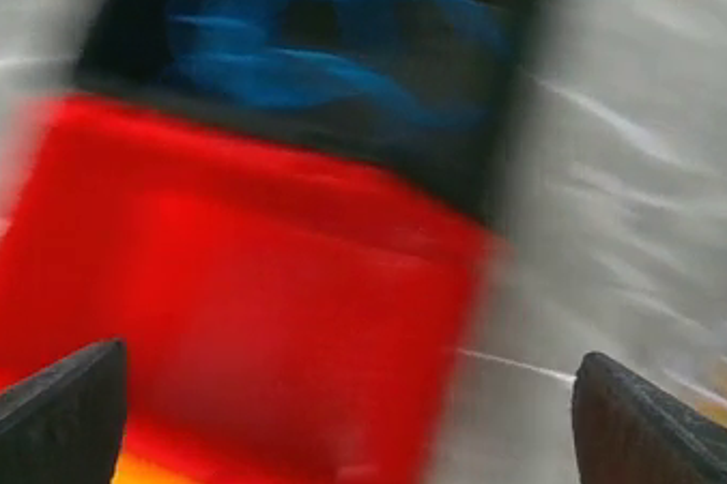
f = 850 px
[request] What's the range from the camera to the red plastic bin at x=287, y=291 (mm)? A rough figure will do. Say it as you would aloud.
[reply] three hundred sixty-six millimetres
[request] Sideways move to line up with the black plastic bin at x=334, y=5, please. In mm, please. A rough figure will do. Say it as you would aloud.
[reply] left nineteen millimetres
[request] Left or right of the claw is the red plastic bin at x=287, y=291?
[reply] left
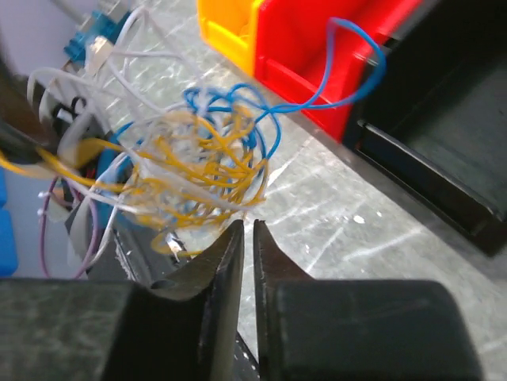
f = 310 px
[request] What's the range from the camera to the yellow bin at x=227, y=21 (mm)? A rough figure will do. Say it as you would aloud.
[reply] three hundred sixty-eight millimetres
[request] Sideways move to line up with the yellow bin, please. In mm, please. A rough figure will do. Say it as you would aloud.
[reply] left thirty-five millimetres
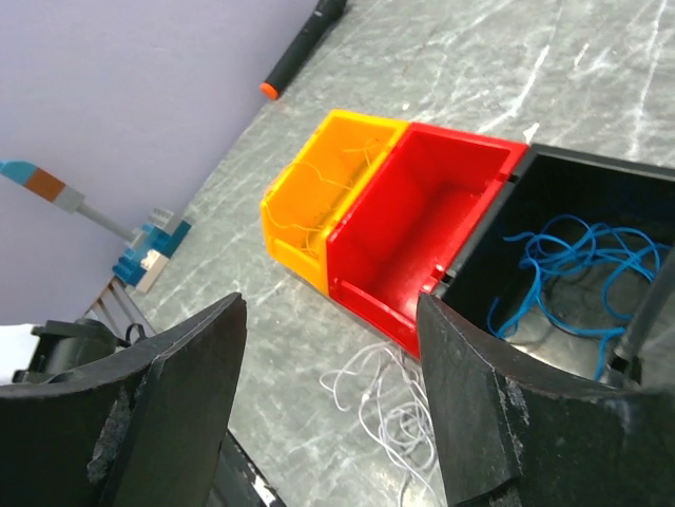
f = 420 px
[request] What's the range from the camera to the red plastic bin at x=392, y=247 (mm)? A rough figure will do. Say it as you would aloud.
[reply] four hundred twenty-three millimetres
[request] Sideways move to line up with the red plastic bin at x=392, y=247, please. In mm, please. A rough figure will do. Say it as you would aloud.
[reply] right fifty-two millimetres
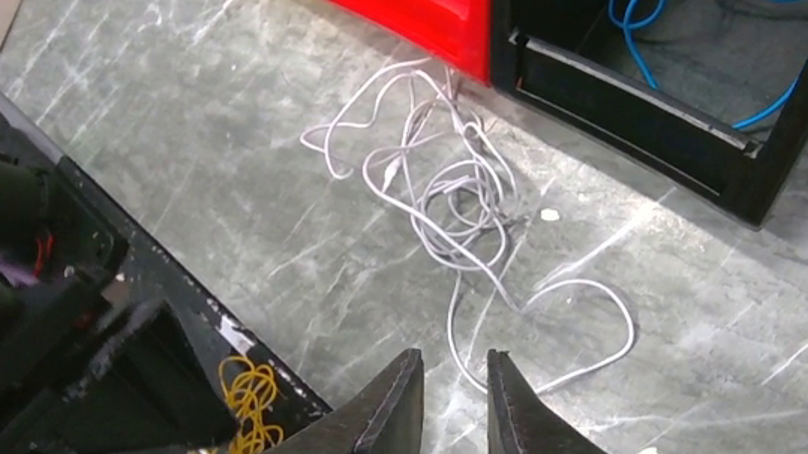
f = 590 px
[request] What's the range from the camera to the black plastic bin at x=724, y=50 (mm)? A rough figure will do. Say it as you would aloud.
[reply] two hundred twenty-nine millimetres
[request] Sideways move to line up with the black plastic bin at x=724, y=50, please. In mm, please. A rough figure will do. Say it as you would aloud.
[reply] right one hundred two millimetres
